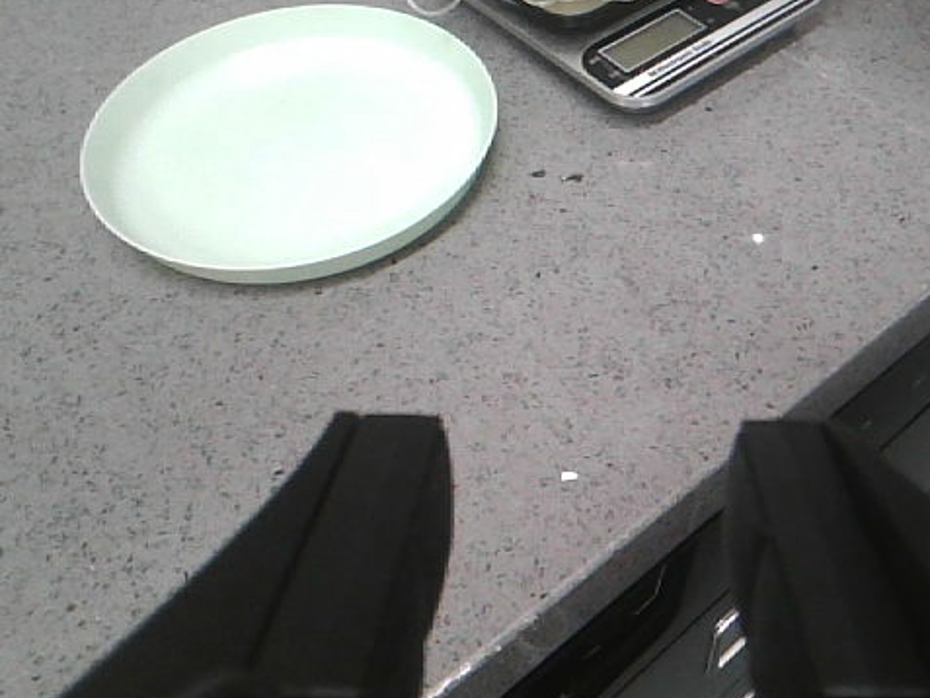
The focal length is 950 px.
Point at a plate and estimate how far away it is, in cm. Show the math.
Position in the image: (295, 141)
Endpoints: (83, 179), (497, 110)
Size in pixels = √((497 - 83)² + (179 - 110)²) = 420 px
Physical size ≈ 18.0 cm
Depth = focal length × physical size / size in pixels = 950 × 18.0 / 420 = 40.7 cm
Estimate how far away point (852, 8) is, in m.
0.525
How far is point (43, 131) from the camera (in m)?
0.466
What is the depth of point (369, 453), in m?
0.102
